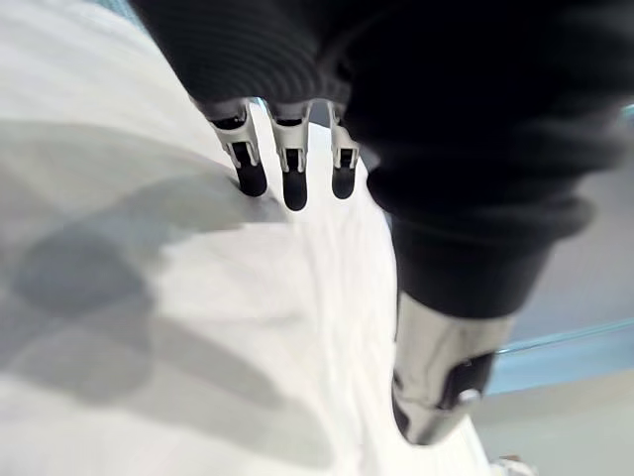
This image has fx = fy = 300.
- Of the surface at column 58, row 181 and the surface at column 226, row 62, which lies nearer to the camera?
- The surface at column 226, row 62
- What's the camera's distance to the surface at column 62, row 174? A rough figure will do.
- 11cm
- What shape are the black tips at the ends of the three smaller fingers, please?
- Narrow with rounded ends
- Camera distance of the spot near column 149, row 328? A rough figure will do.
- 10cm
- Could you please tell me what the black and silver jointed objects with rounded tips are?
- They are the fingers of a robotic hand or gripper.
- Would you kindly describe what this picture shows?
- A black and silver robotic hand reaches over a rumpled white surface that looks like cloth, with grey shadows falling across it.
